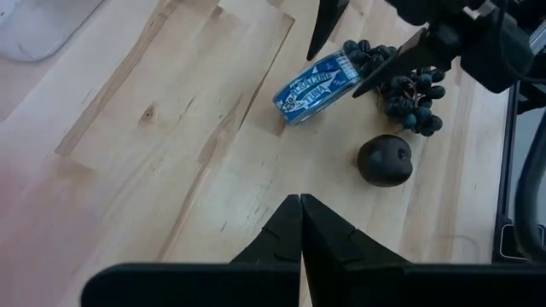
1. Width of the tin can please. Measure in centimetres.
3.6 centimeters.
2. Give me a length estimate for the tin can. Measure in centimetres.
7.7 centimeters.
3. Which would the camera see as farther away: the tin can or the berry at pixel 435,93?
The berry.
